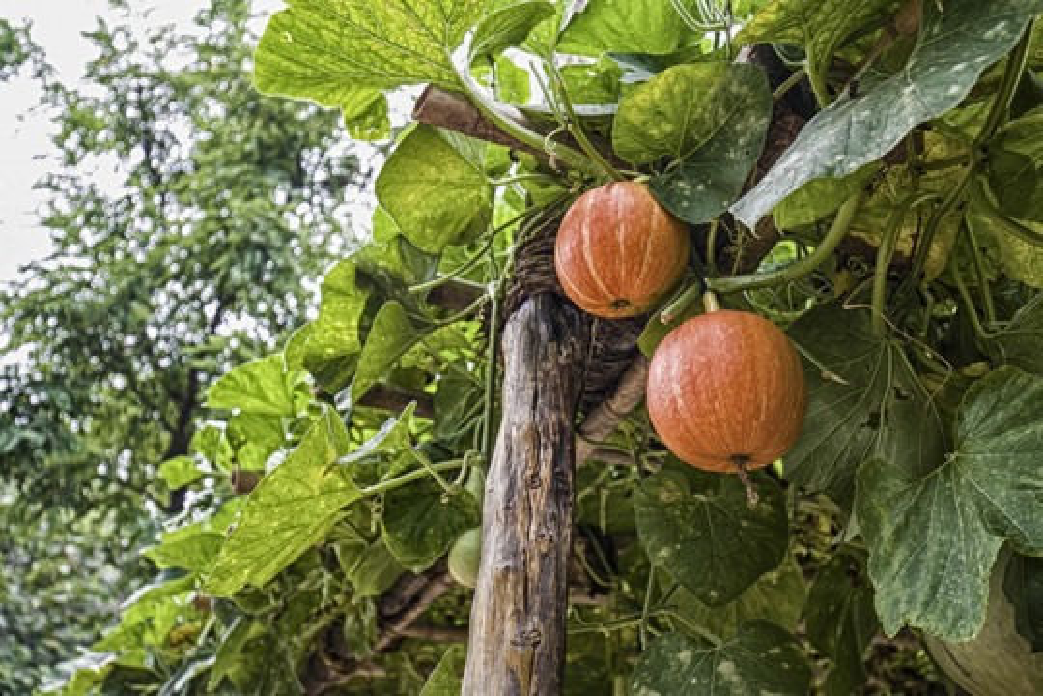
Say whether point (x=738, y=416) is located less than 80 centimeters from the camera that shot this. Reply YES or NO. NO
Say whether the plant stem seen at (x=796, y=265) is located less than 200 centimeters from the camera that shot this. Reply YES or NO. YES
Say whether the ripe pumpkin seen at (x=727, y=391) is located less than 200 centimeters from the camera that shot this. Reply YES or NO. YES
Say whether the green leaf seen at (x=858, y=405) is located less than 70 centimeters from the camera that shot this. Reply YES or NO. NO
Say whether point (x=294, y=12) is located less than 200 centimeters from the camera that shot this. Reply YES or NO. YES
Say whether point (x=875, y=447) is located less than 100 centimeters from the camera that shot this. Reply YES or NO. NO
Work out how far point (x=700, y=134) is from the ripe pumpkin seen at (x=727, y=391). 30 centimeters or so.
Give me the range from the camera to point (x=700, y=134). Point (x=700, y=134) sits about 135 centimeters away.
